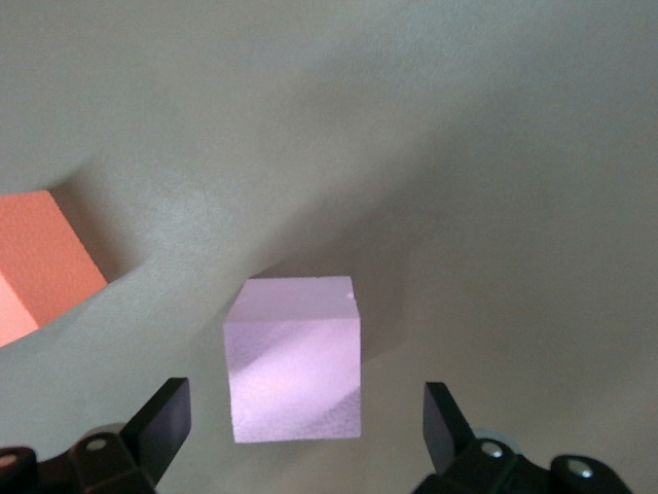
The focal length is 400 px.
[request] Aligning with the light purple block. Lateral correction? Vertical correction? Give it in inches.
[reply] 0.3 inches to the left / 1.1 inches up
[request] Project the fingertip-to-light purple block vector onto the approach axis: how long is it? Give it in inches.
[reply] 0.4 inches
